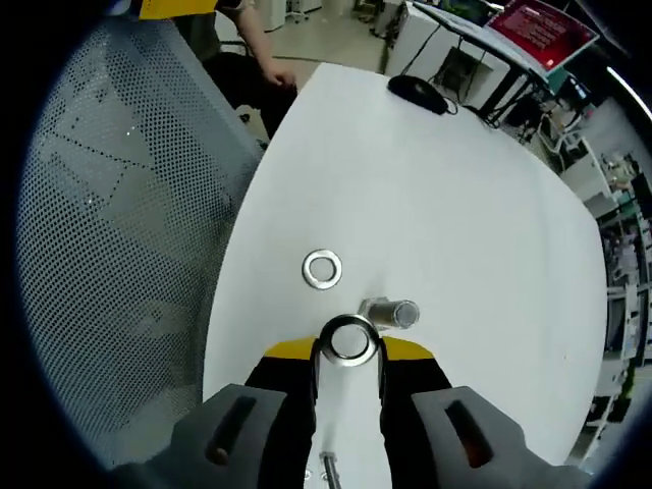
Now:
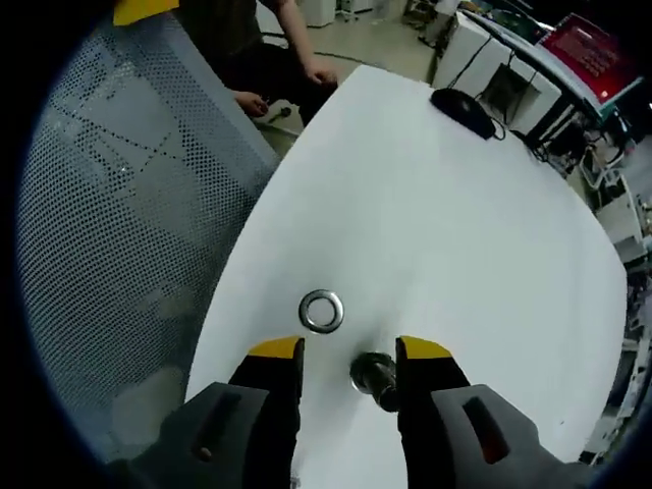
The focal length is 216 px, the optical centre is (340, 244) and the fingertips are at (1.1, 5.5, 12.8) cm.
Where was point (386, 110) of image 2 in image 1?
[350, 100]
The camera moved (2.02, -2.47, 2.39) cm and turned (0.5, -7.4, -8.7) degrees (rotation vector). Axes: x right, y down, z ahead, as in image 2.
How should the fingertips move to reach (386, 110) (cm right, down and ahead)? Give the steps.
Same point in image 1: (350, 100)
Lens distortion: too large to triangulate
Depth ≈ 24.6 cm
Right of the camera ≈ 6.2 cm
Down from the camera ≈ -18.1 cm
Offset = (right, down, depth) - fingertips = (6.2, -18.1, 24.6) - (1.1, 5.5, 12.8) = (5.1, -23.6, 11.8) cm
Between the fingers? no
